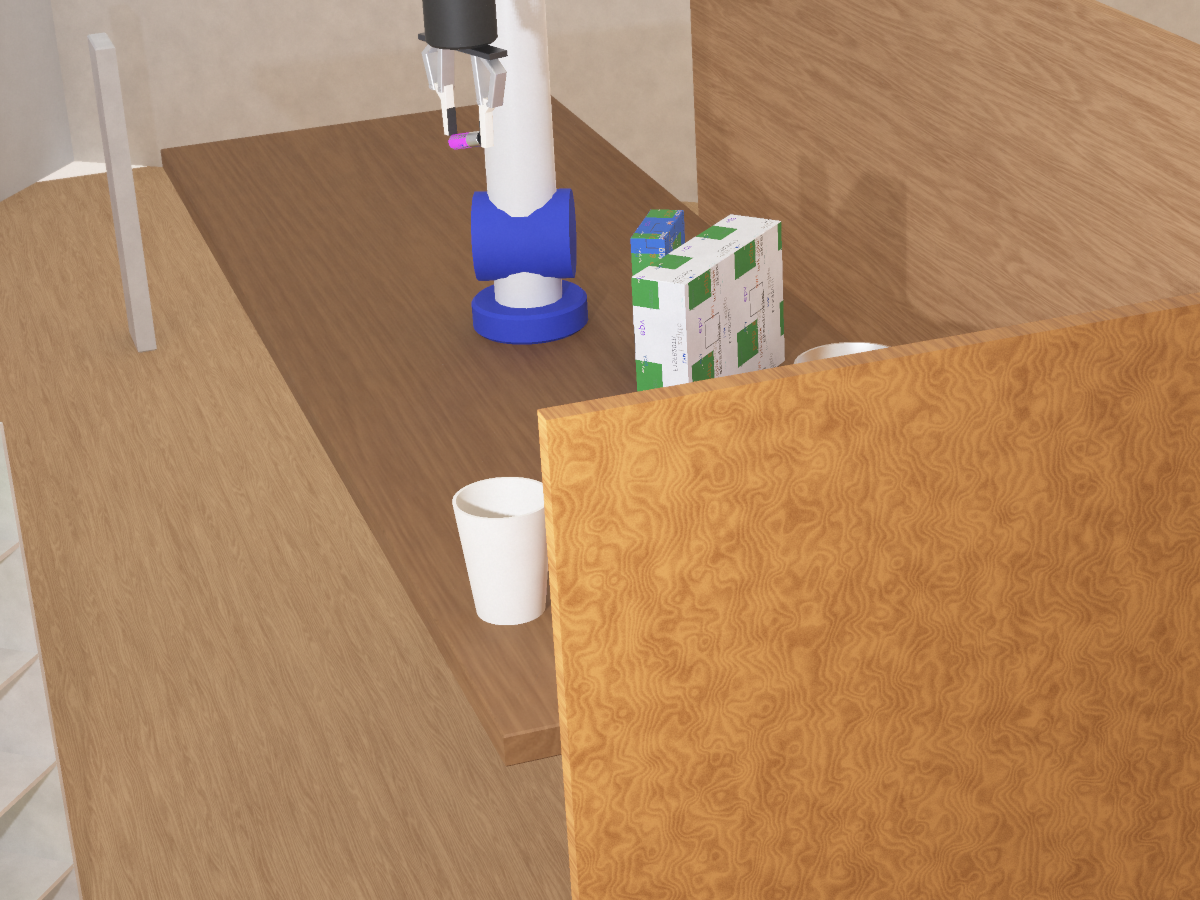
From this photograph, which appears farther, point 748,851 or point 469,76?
point 469,76

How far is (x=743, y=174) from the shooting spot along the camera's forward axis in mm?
3638

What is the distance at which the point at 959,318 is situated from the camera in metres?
2.986

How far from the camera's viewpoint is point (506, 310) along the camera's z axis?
2.753 m

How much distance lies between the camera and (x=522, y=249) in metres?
2.715

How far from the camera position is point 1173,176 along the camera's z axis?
2.434 meters

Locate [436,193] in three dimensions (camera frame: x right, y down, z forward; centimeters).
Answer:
(-22.1, -34.6, 328.0)

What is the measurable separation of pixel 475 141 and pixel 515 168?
444mm

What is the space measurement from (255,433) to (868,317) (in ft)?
6.288

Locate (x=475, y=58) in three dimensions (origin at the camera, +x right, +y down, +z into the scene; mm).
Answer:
(-113, -357, 2214)

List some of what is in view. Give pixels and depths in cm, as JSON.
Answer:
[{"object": "battery", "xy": [465, 140], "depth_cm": 226.6}]

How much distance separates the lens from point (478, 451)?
2481 millimetres

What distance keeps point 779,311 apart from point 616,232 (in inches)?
20.08

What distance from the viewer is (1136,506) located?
5.838 ft

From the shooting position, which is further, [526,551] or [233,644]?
[233,644]

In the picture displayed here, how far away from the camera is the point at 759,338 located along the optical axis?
8.518 ft

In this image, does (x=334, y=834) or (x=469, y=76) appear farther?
(x=469, y=76)

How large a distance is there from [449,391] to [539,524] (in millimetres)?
564
